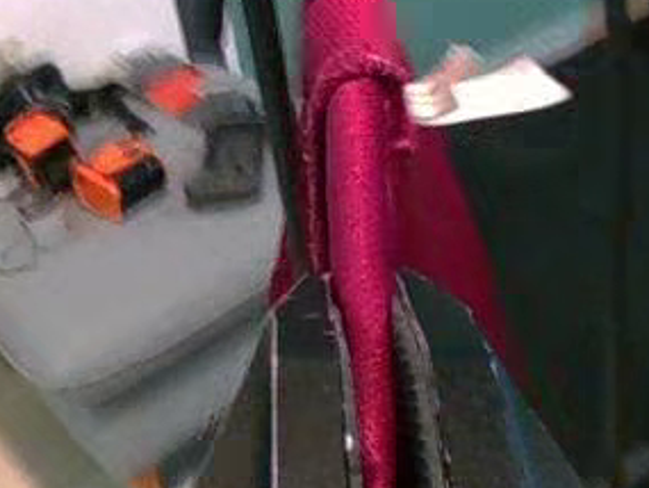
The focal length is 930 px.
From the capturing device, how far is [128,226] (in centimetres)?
99.8

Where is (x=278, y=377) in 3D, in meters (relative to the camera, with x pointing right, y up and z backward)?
(-0.004, -0.011, -0.080)

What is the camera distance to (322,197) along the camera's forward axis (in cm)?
10.8

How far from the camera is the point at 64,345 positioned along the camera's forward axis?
2.897ft

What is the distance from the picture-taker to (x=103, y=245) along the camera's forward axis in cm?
97.8

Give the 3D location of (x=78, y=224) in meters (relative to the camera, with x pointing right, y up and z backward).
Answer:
(-0.272, 0.022, -1.006)

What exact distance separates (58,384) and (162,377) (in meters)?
0.115

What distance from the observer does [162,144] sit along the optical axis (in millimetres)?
1119

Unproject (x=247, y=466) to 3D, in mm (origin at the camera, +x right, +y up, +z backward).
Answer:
(-6, -18, -75)

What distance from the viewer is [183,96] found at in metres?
1.188

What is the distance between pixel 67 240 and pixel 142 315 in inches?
5.89

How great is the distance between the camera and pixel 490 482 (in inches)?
2.89

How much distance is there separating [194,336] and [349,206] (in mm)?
850

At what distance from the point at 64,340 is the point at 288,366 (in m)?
0.846

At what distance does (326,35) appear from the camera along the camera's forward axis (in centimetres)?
11.6

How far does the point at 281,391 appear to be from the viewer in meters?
0.079
